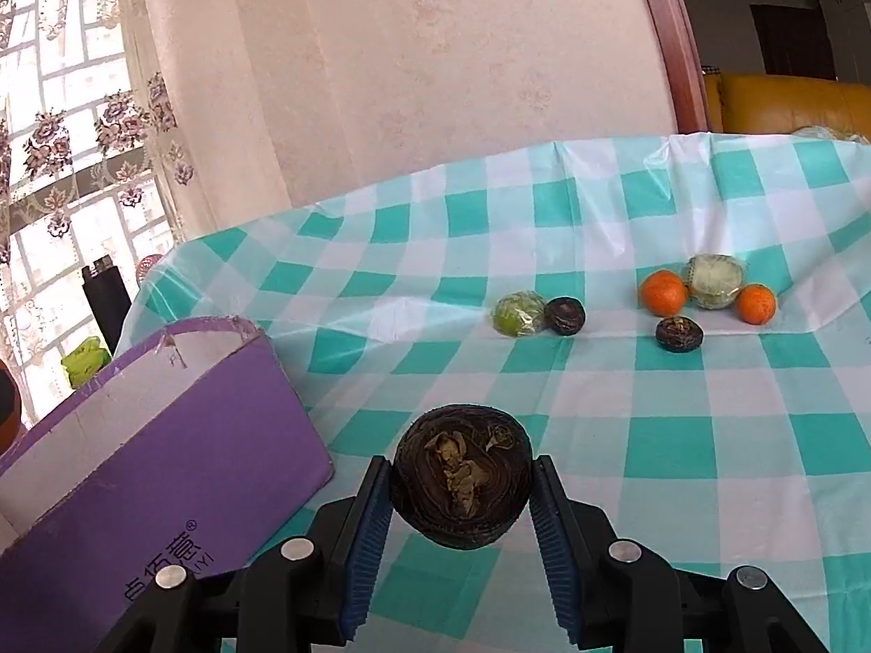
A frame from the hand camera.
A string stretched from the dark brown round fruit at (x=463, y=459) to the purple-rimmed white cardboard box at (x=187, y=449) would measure 18 cm.
